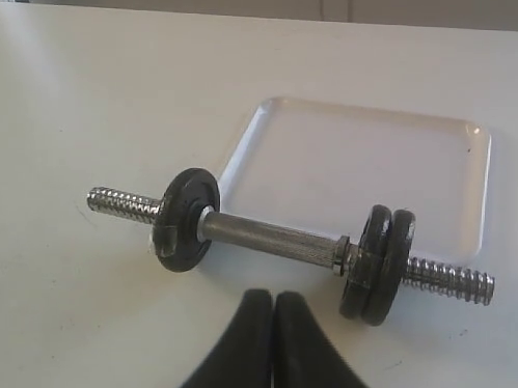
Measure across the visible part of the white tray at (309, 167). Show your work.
Real span ≈ 25.9 cm
Edge pixels: (237, 145), (485, 197)
Span in the image = √((485 − 237)² + (197 − 145)²) = 253 px
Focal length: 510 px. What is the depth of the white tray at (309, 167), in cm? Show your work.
Distance = focal length × real span ÷ span in the image = 510 × 25.9 ÷ 253 = 52.2 cm
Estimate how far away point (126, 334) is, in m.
0.438
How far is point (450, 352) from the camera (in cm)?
39.3
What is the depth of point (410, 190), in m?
0.503
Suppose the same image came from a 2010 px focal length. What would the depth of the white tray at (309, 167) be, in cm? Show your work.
Distance = focal length × real span ÷ span in the image = 2010 × 25.9 ÷ 253 = 205.8 cm
